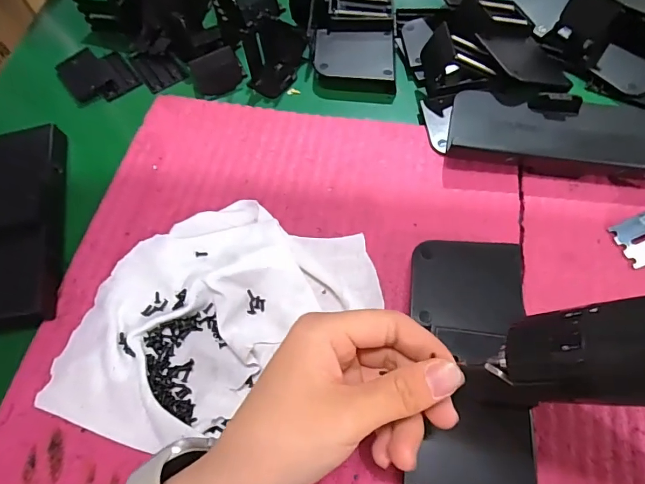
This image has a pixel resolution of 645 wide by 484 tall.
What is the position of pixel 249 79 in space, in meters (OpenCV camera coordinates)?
(-0.066, -0.148, 0.391)

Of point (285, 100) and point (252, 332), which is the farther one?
point (285, 100)

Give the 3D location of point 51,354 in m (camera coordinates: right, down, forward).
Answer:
(-0.175, 0.072, 0.281)

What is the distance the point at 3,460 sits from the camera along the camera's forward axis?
0.256 metres

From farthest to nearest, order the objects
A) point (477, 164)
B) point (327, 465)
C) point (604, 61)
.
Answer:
point (604, 61), point (477, 164), point (327, 465)

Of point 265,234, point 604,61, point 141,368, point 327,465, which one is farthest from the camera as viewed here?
point 604,61

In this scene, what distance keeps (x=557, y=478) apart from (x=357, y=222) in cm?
19.8

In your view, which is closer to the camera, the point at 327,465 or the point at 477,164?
the point at 327,465

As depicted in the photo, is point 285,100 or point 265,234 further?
point 285,100

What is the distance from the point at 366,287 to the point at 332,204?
2.85 inches

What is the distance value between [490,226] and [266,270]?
0.533ft

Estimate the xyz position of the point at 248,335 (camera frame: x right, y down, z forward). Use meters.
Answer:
(-0.047, 0.059, 0.272)

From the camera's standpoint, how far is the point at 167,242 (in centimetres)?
30.5

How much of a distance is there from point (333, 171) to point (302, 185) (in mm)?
27

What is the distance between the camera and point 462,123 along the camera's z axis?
1.096ft

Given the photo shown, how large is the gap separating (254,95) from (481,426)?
1.034 ft

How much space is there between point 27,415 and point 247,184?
0.205 meters

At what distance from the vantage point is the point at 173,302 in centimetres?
29.1

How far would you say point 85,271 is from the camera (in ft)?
0.999

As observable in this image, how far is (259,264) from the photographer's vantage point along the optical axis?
28.9 cm

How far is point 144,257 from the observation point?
30.1 cm

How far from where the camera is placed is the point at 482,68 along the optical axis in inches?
13.34

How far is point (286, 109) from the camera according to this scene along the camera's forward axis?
1.236ft
